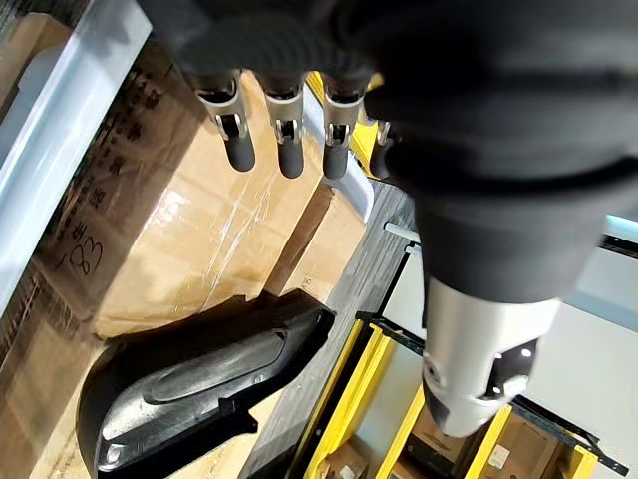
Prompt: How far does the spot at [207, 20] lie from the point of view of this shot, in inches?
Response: 2.7 inches.

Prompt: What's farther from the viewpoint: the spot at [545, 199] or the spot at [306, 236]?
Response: The spot at [306, 236].

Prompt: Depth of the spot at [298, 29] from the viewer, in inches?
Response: 2.6 inches.

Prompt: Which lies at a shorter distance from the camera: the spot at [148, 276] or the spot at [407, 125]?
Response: The spot at [407, 125].

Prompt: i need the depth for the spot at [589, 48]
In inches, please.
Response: 1.7 inches.

